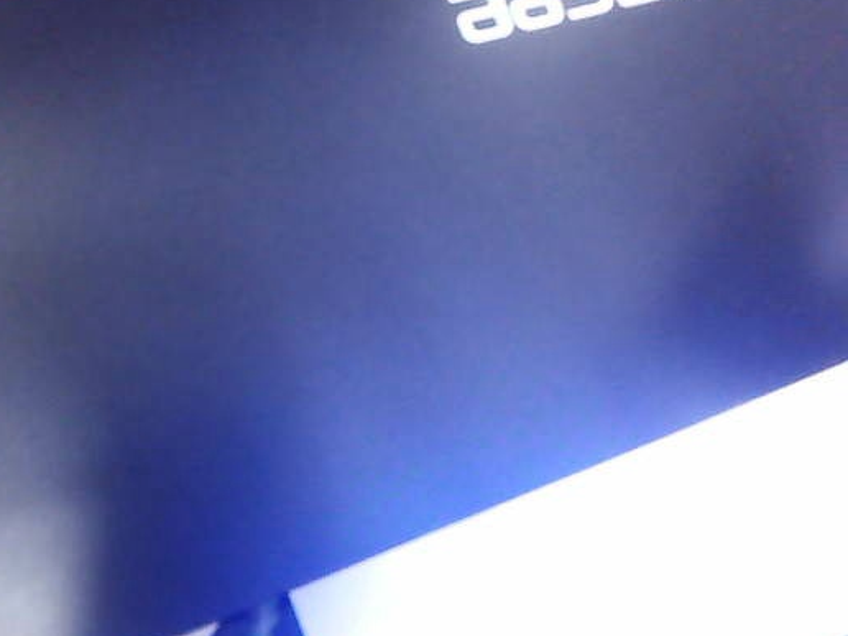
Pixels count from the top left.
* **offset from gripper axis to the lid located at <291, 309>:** right: 2 mm, then up: 21 mm
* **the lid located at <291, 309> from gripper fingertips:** 41 mm
